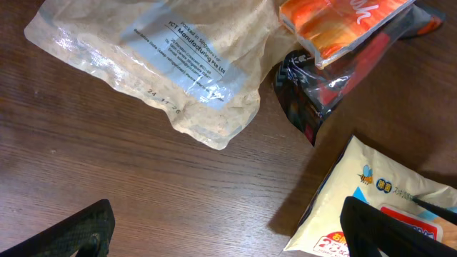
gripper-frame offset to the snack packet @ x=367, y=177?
Right by 5.1 in; down by 2.5 in; forward by 4.0 in.
